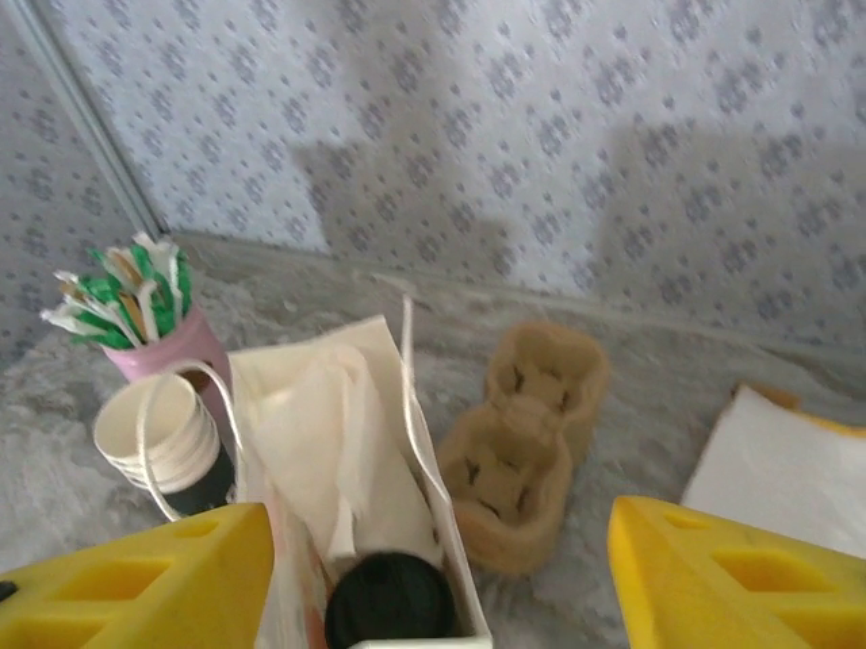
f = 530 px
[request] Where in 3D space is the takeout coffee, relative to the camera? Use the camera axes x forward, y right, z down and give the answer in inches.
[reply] 13.8, -1.1, 7.3
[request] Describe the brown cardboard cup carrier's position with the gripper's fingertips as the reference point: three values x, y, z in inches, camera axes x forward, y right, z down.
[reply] 14.4, 2.9, 3.2
